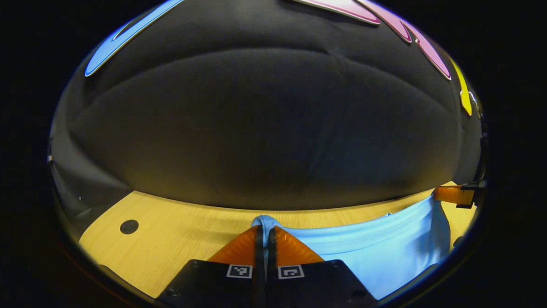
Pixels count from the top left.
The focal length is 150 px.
Along the camera's viewing axis, the wooden table located at 175,239 is 15 centimetres out.
For the surface at 374,216 versus the surface at 247,49, the deeper object is the surface at 374,216.
Depth-wise, of the surface at 143,193 and the surface at 315,113, the nearer is the surface at 315,113.
The z-distance from the camera to the surface at 237,204 is 22 centimetres.
Taking the surface at 364,256 as the reference, the surface at 324,205 is farther away by 9 centimetres.
